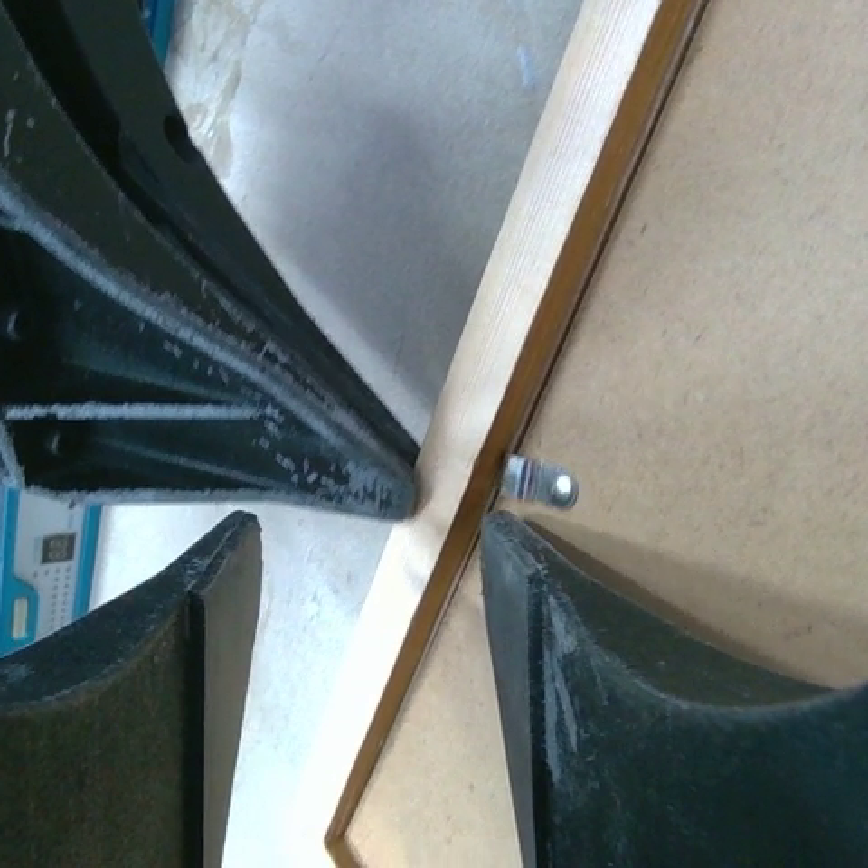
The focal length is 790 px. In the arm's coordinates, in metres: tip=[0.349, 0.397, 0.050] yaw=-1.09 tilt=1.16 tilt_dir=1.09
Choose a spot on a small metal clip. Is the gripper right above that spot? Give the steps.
Small metal clip: pixel (537, 481)
Where the gripper would land: (398, 524)
Offset right in the picture ~ 0.021 m
Offset up in the picture ~ 0.008 m
Picture right, in the arm's axes = (cos(yaw), sin(yaw)) = (cos(-1.09), sin(-1.09)) = (0.462, -0.887)
Picture up, in the arm's axes = (-sin(yaw), cos(yaw)) = (0.887, 0.462)
Move = offset right * picture right + offset up * picture up = 0.021 * (0.462, -0.887) + 0.008 * (0.887, 0.462) = (0.017, -0.015) m
Target = tip + move = (0.349, 0.397) + (0.017, -0.015) = (0.366, 0.382) m
Length of the move = sqrt(0.017**2 + (-0.015)**2) = 0.023 m
Lined up (within 0.02 m)? 0.023 >= 0.02, so no
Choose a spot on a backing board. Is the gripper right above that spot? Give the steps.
Backing board: pixel (865, 328)
Where the gripper would land: (398, 524)
Offset right in the picture ~ 0.076 m
Offset up in the picture ~ 0.033 m
Picture right, in the arm's axes = (cos(yaw), sin(yaw)) = (cos(-1.09), sin(-1.09)) = (0.462, -0.887)
Picture up, in the arm's axes = (-sin(yaw), cos(yaw)) = (0.887, 0.462)
Move = offset right * picture right + offset up * picture up = 0.076 * (0.462, -0.887) + 0.033 * (0.887, 0.462) = (0.064, -0.052) m
Target = tip + move = (0.349, 0.397) + (0.064, -0.052) = (0.413, 0.345) m
Length of the move = sqrt(0.064**2 + (-0.052)**2) = 0.082 m
Lined up (within 0.02 m)? 0.082 >= 0.02, so no
